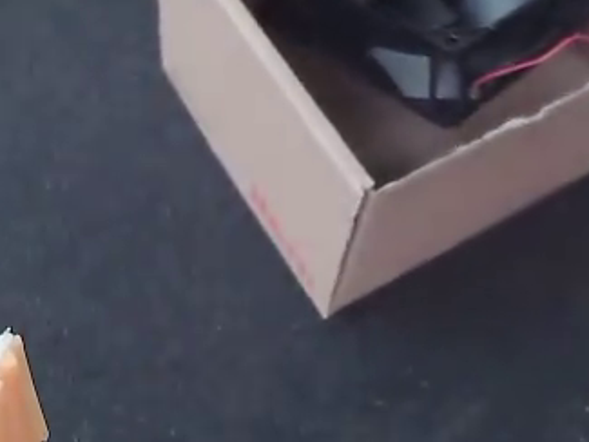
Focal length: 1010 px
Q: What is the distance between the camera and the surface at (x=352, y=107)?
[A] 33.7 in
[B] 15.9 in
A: [B] 15.9 in
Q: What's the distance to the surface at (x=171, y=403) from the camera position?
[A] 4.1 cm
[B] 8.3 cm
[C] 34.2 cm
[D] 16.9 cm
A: [C] 34.2 cm
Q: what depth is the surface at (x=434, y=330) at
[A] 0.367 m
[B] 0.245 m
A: [A] 0.367 m
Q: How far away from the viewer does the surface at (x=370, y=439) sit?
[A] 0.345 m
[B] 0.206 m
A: [A] 0.345 m
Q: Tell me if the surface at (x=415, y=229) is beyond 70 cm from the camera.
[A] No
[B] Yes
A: [A] No
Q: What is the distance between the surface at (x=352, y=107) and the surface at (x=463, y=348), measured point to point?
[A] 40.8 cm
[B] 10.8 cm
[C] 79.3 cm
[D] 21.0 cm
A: [B] 10.8 cm
